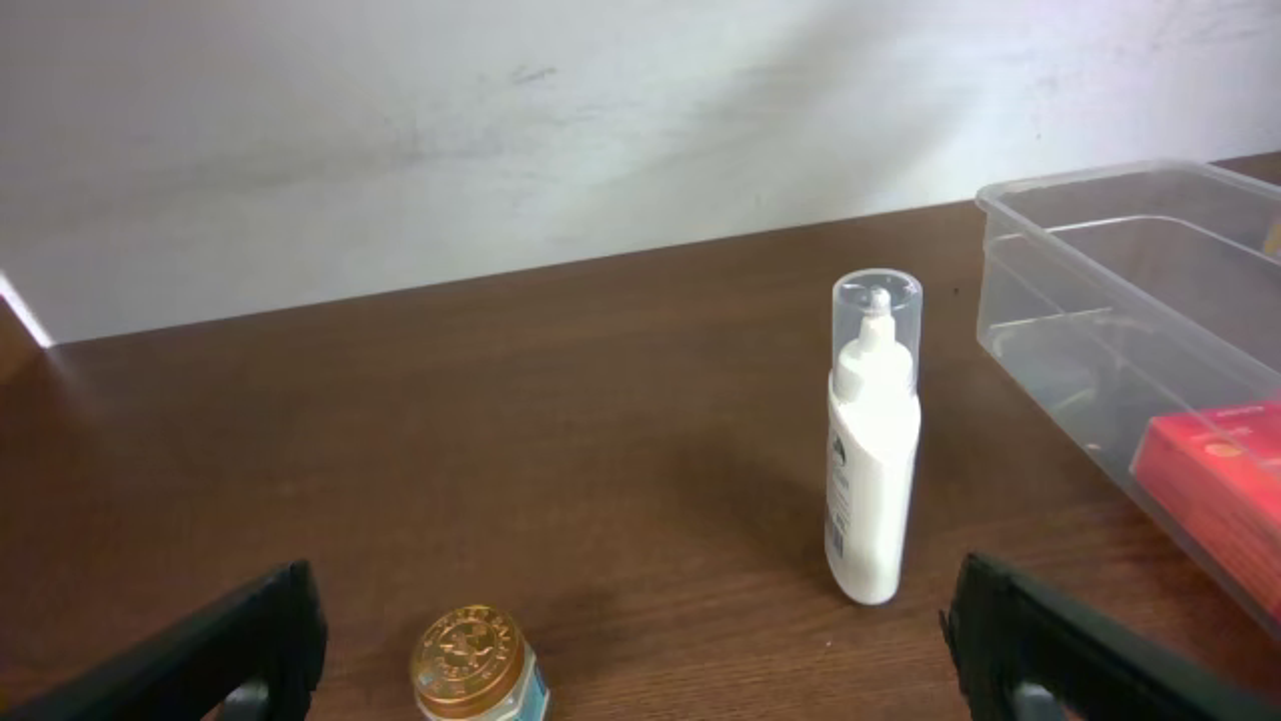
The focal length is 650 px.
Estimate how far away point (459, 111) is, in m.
0.55
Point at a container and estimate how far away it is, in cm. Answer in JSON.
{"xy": [1131, 249], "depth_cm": 40.3}
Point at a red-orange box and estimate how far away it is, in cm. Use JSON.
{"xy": [1207, 459], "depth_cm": 25.5}
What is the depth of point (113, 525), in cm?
38.8
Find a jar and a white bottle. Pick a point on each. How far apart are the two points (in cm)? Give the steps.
Jar: at (473, 663), depth: about 22.0 cm
White bottle: at (873, 407), depth: about 22.5 cm
Difference across the image: about 16.3 cm
Depth difference = 22.5 - 22.0 = 0.5 cm
Total distance = sqrt(difference across the image^2 + depth difference^2) = sqrt(16.3^2 + 0.5^2) = 16.3 cm
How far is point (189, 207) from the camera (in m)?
0.58
